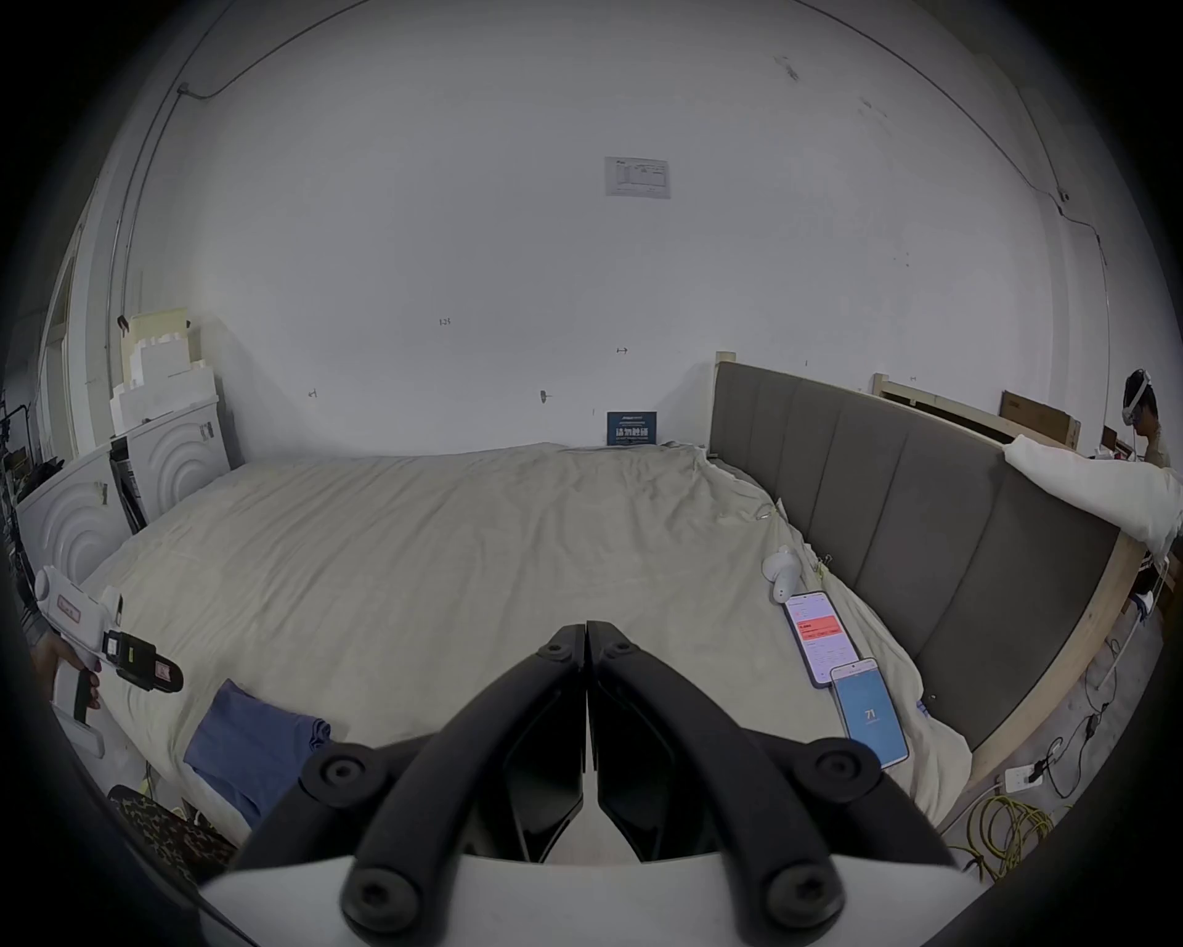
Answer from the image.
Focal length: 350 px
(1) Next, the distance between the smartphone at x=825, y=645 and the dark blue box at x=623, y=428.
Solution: 97.4 cm
